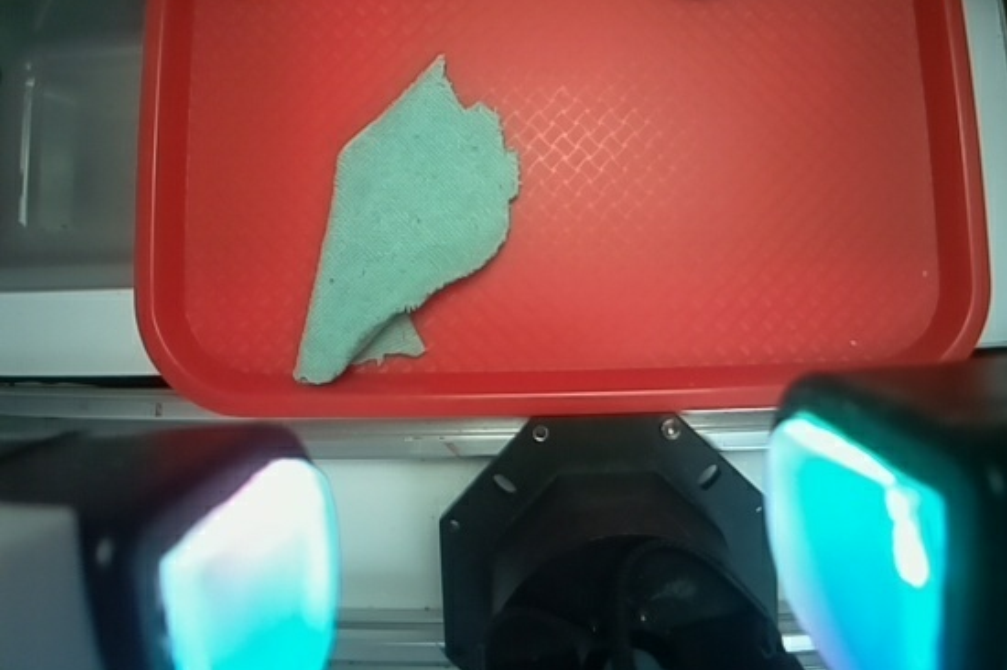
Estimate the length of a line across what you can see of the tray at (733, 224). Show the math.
True span ≈ 41.5 cm
Edges: (141, 121), (972, 100)
Span in the image = √((972 − 141)² + (121 − 100)²) = 831 px
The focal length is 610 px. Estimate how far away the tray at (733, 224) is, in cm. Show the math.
Depth = focal length × true span ÷ span in the image = 610 × 41.5 ÷ 831 = 30.5 cm
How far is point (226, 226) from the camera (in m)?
0.298
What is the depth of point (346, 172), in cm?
29.6
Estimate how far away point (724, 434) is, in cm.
29.1
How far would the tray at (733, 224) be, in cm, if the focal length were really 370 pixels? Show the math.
Depth = focal length × true span ÷ span in the image = 370 × 41.5 ÷ 831 = 18.5 cm
